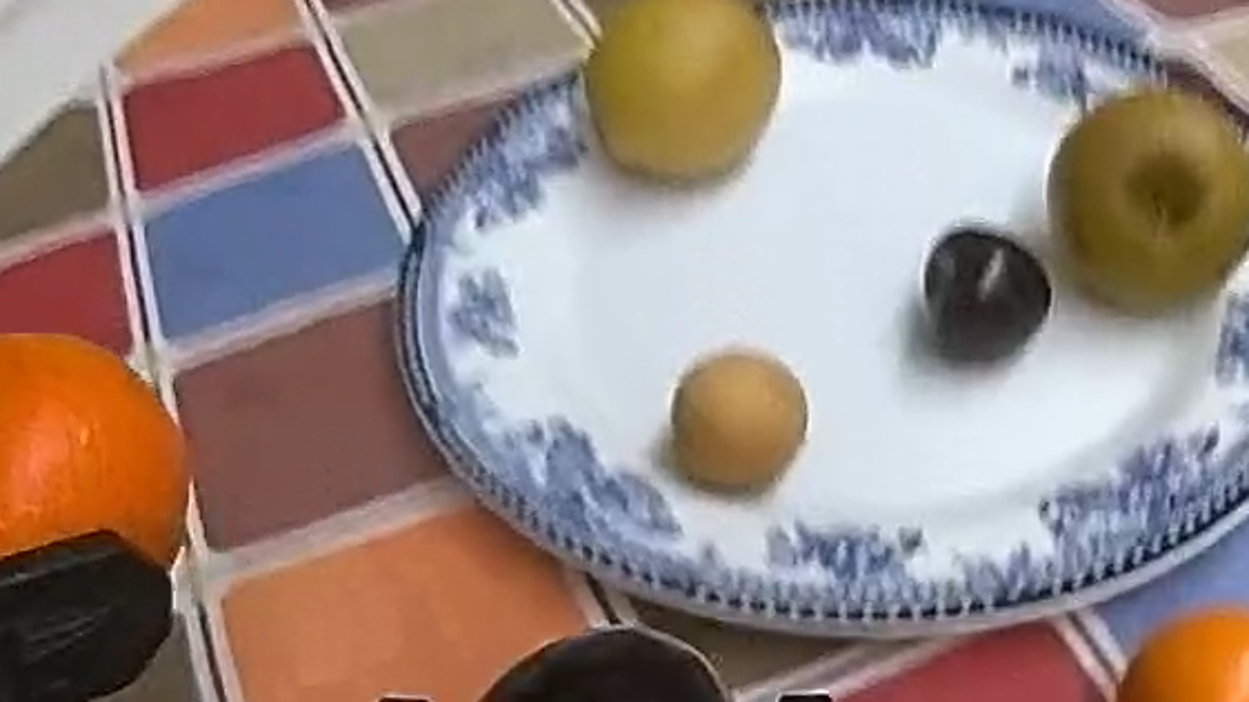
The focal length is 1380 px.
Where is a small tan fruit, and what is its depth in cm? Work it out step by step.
Location: (741, 420)
Edge pixels: (738, 352), (738, 496)
Apparent span = 496 - 352 = 144 px
Physical span: about 2.8 cm
Depth = focal length * physical span / apparent span = 1380 * 2.8 / 144 = 26.8 cm
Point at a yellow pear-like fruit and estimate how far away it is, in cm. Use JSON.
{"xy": [685, 76], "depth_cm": 32.1}
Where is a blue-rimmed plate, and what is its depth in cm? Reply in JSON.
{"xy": [1245, 465], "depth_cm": 24.2}
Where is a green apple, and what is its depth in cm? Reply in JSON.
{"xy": [1152, 198], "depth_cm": 27.0}
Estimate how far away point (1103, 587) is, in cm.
22.9
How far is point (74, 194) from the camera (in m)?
0.392
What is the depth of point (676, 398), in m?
0.268
